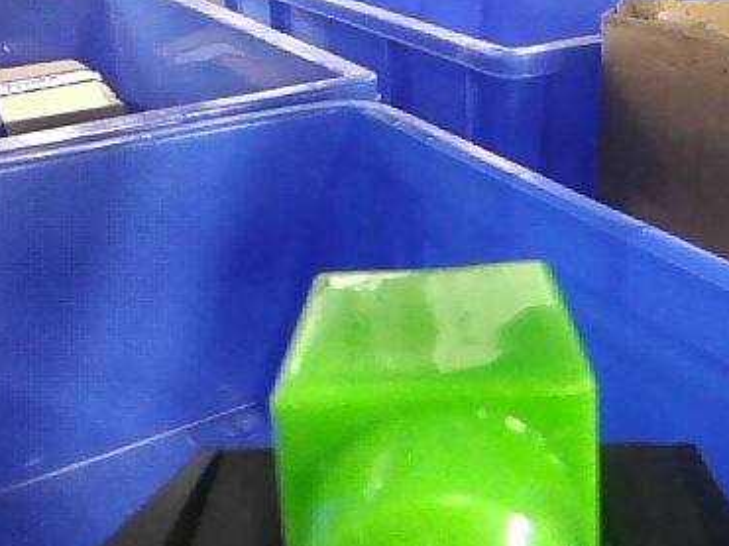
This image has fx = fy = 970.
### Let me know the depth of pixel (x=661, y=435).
0.355 m

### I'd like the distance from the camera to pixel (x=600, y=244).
0.361 m

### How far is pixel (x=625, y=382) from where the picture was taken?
0.363 m

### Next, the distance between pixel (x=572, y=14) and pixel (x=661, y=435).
0.688 m

